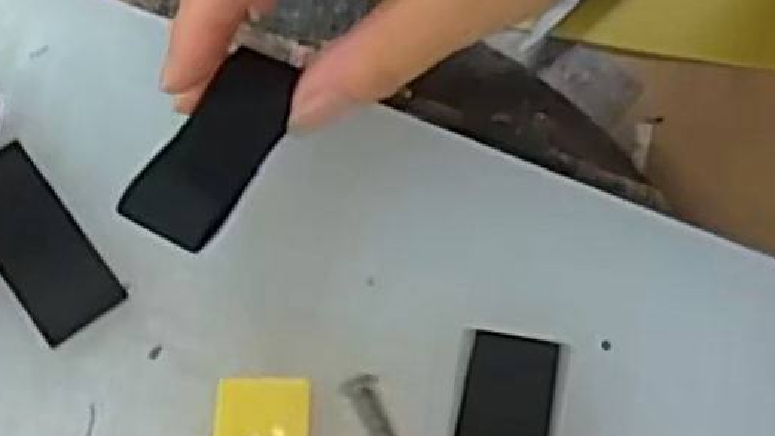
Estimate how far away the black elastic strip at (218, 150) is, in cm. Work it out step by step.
Endpoints: (277, 59), (156, 236)
Actual size ≈ 5.8 cm
Apparent size = √((277 − 156)² + (236 − 59)²) = 214 px
Focal length ≈ 1150 px
Distance = focal length × actual size ÷ apparent size = 1150 × 5.8 ÷ 214 = 31.2 cm
